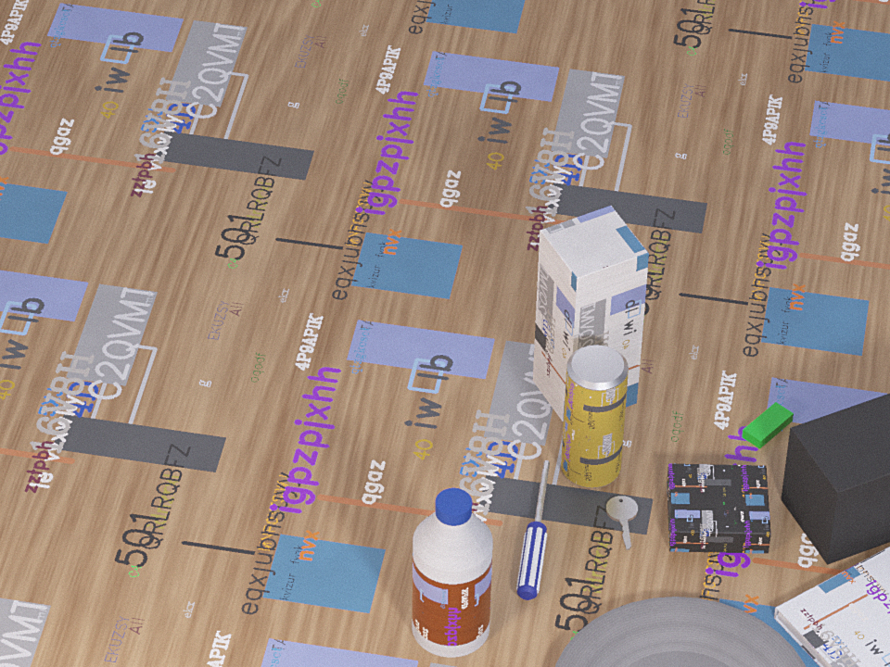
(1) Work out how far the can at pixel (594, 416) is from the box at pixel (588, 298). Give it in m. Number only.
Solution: 0.10
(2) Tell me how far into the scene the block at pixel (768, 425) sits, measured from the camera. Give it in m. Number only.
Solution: 3.01
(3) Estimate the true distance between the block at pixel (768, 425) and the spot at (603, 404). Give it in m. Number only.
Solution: 0.20
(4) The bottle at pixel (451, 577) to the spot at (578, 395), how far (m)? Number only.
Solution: 0.22
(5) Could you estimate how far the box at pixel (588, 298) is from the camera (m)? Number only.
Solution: 2.90
